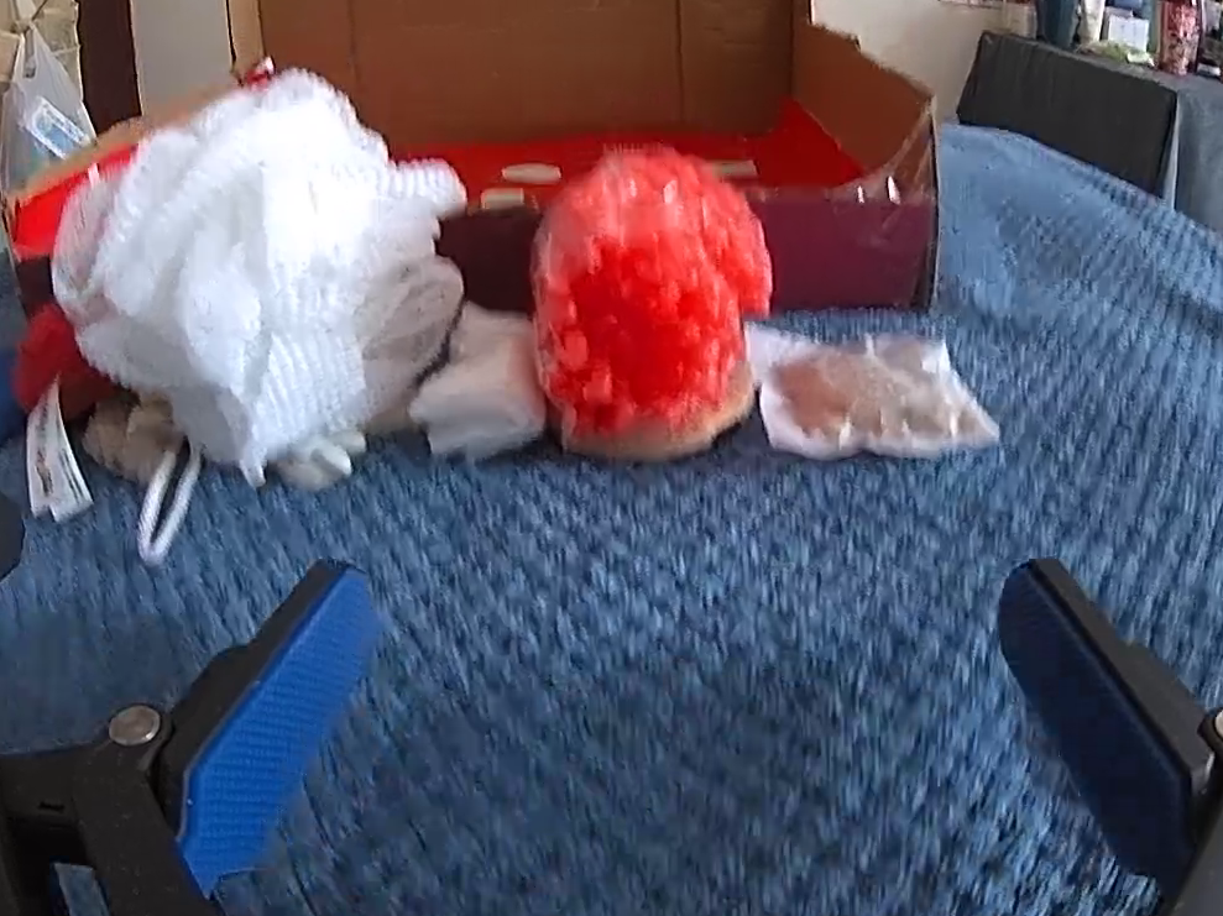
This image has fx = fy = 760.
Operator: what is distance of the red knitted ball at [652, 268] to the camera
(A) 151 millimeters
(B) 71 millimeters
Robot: (A)
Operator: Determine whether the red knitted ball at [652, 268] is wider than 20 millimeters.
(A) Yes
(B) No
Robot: (A)
